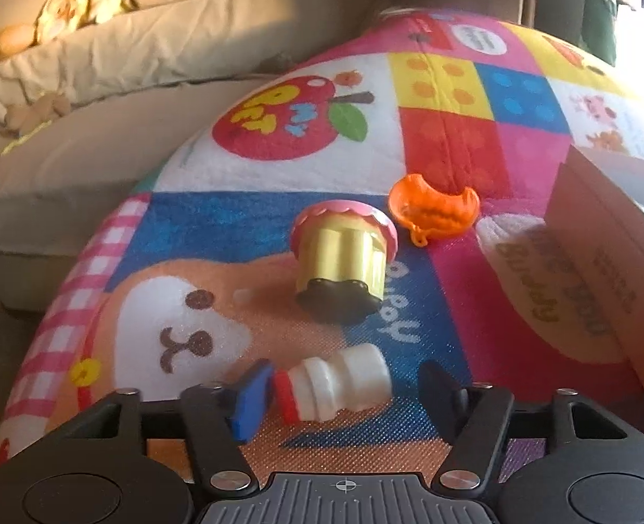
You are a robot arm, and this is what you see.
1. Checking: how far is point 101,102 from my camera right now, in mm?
992 mm or so.
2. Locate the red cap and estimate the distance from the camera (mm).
286,398, 137 mm
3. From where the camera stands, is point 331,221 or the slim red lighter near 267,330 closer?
I can't answer that: there isn't a slim red lighter in the photo.
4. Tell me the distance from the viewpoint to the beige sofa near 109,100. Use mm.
I'd estimate 984 mm.
